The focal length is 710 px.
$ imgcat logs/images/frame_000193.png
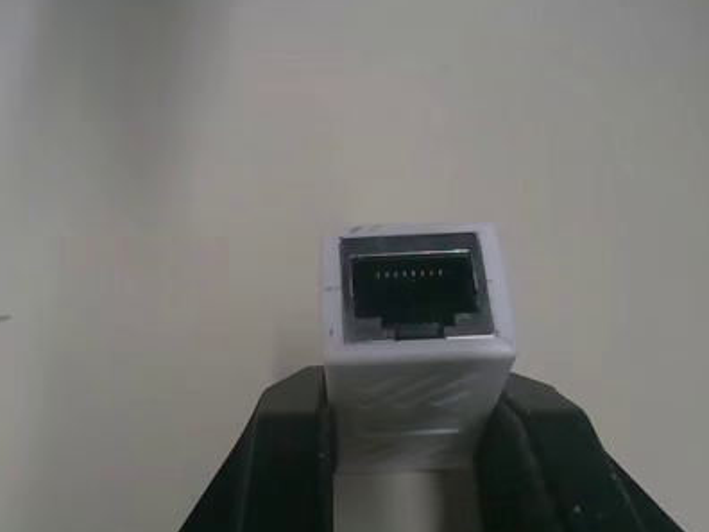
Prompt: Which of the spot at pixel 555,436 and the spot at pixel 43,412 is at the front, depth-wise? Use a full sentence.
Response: Of the spot at pixel 555,436 and the spot at pixel 43,412, nearest the camera position is the spot at pixel 555,436.

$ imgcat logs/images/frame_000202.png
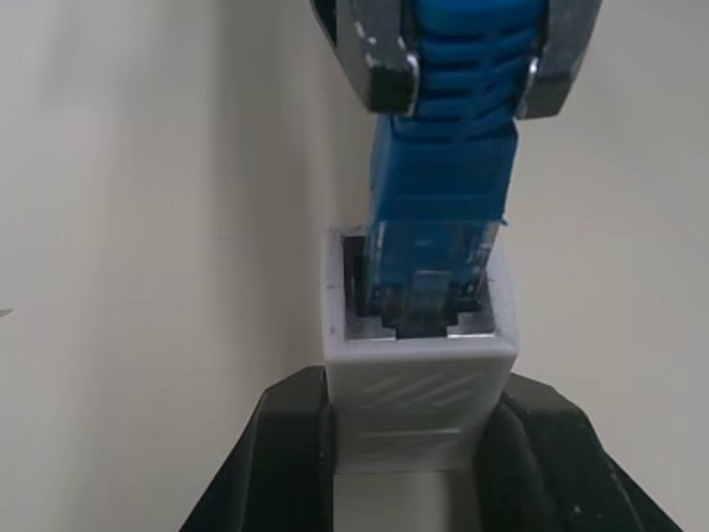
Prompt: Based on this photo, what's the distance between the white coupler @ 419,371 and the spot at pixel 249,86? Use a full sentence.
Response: A straight line from the white coupler @ 419,371 to the spot at pixel 249,86 would be 0.09 metres long.

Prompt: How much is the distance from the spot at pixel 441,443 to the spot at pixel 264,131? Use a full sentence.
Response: Going straight from the spot at pixel 441,443 to the spot at pixel 264,131 covers 0.08 metres.

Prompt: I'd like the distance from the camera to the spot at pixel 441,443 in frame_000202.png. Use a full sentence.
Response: Seen from the camera, the spot at pixel 441,443 in frame_000202.png lies at a depth of 0.09 metres.

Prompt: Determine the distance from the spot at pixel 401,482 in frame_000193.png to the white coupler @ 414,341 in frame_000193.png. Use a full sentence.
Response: The distance separating the spot at pixel 401,482 in frame_000193.png and the white coupler @ 414,341 in frame_000193.png is roughly 0.03 metres.

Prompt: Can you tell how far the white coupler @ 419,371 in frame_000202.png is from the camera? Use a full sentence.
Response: The range from the camera to the white coupler @ 419,371 in frame_000202.png is 0.08 metres.

